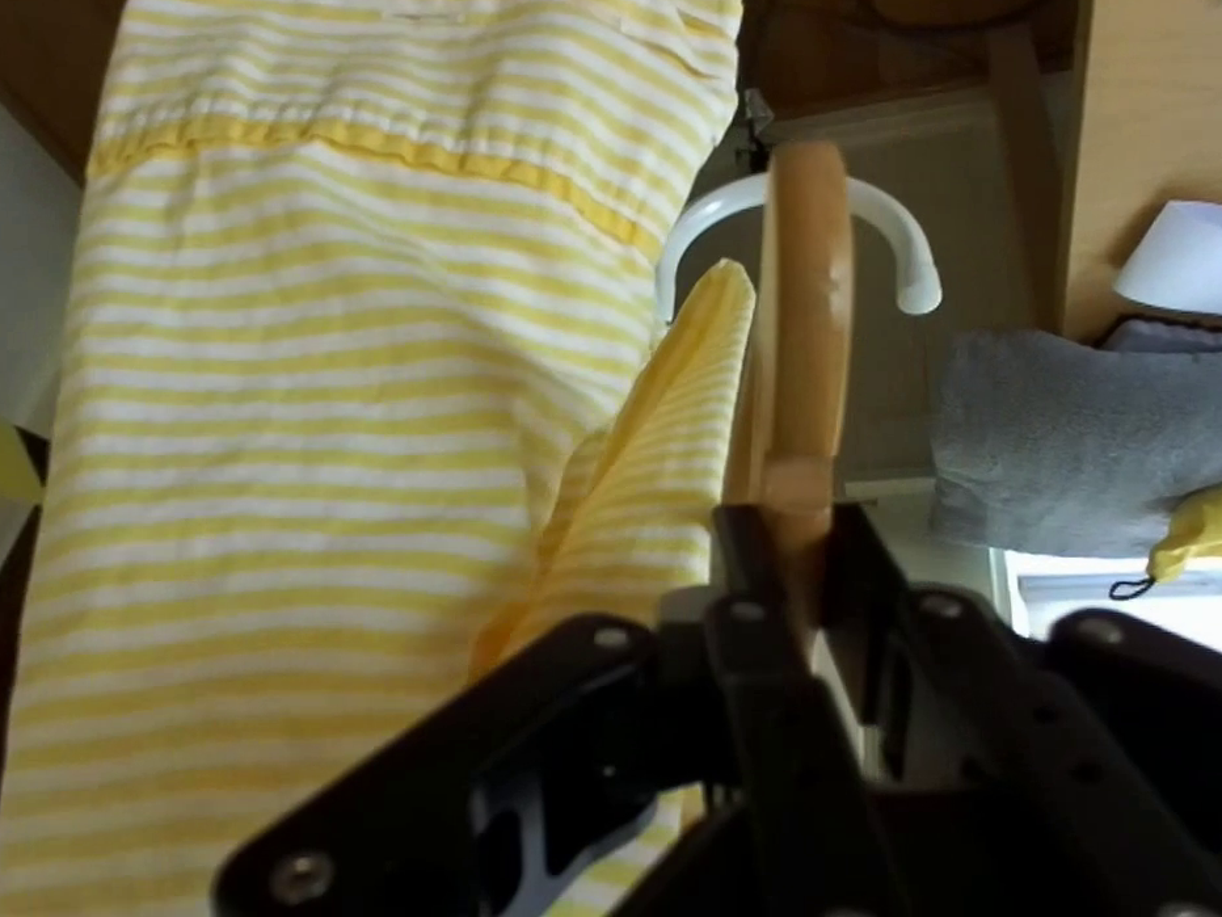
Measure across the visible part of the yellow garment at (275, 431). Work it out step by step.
Physical size ≈ 10.3 cm
Endpoints: (58, 401), (563, 472)
Size in the image = √((563 - 58)² + (472 - 401)²) = 510 px
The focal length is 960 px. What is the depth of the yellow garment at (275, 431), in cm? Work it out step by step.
Depth = focal length × physical size / size in the image = 960 × 10.3 / 510 = 19.4 cm
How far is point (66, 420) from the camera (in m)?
0.192
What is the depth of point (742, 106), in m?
1.437
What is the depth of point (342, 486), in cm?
18.7
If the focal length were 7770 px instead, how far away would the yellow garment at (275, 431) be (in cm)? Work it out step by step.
Depth = focal length × physical size / size in the image = 7770 × 10.3 / 510 = 156.9 cm
